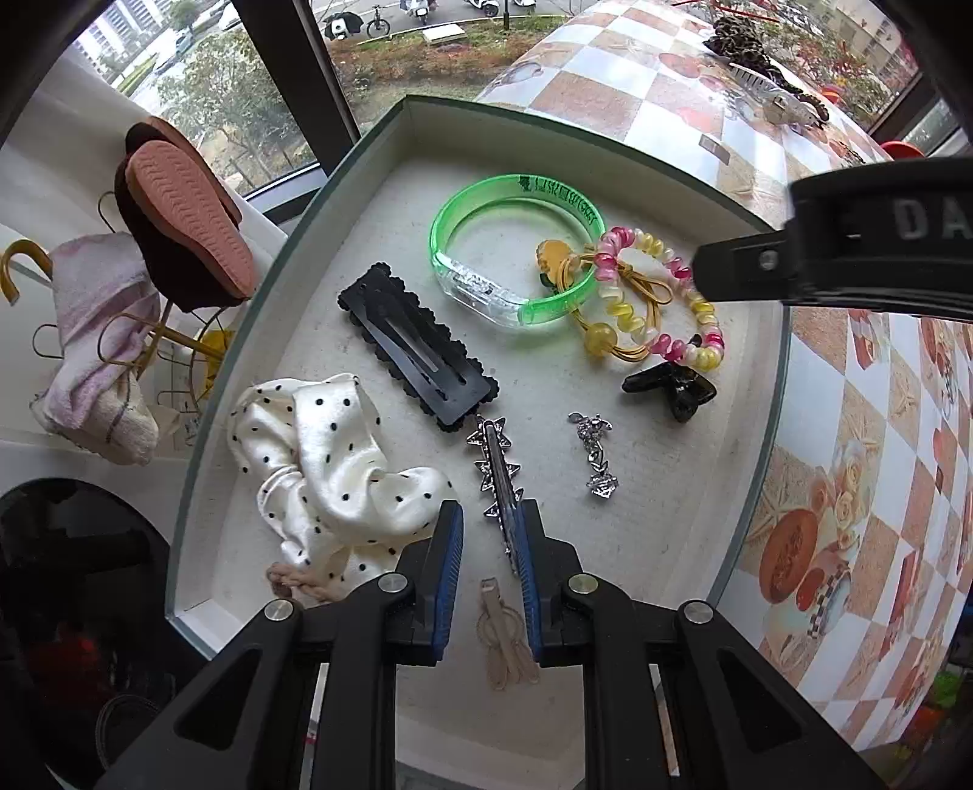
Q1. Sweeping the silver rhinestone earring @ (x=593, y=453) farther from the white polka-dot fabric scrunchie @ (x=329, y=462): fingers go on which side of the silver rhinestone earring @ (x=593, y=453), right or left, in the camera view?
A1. left

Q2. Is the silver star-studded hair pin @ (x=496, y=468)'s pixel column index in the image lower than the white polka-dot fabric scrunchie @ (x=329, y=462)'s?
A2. no

